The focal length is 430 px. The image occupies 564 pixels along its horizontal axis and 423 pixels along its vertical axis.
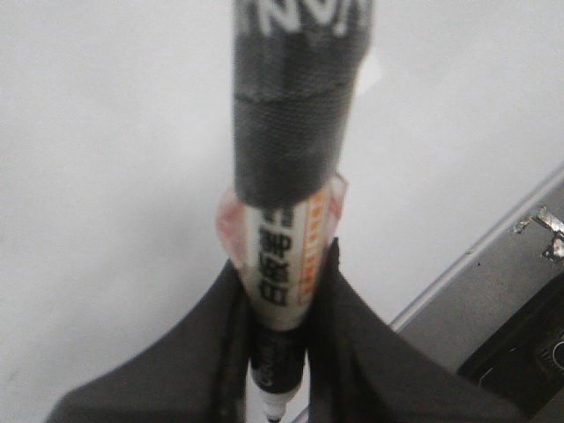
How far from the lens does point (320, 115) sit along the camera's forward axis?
6.6cm

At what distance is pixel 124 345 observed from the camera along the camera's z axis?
0.750ft

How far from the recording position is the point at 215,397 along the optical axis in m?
0.060

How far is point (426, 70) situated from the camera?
21.2cm

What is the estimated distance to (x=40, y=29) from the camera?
14.5 centimetres

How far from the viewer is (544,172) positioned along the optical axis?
28.4cm

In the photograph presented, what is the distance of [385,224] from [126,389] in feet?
0.708

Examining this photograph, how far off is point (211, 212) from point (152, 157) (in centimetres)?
4.1

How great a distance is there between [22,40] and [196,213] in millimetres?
98

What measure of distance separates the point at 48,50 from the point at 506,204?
27.3 centimetres

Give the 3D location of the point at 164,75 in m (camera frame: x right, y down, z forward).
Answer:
(-0.046, -0.045, 0.169)

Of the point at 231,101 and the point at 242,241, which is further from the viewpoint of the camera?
the point at 231,101

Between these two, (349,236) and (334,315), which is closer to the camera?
(334,315)

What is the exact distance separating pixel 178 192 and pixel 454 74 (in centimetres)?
14.8

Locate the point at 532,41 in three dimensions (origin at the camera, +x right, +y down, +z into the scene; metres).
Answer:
(0.129, -0.077, 0.224)

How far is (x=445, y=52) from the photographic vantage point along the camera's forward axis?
0.210m

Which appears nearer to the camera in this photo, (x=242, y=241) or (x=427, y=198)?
(x=242, y=241)

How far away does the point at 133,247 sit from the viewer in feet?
0.666

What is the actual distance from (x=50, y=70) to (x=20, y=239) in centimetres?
7.3

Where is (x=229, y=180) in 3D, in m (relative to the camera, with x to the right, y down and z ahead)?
(-0.025, -0.006, 0.205)

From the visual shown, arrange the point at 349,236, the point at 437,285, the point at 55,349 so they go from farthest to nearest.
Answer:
the point at 437,285 > the point at 349,236 > the point at 55,349

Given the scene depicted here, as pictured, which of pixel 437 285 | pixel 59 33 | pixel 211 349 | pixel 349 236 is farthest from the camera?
pixel 437 285

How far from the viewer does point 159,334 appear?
23.5cm
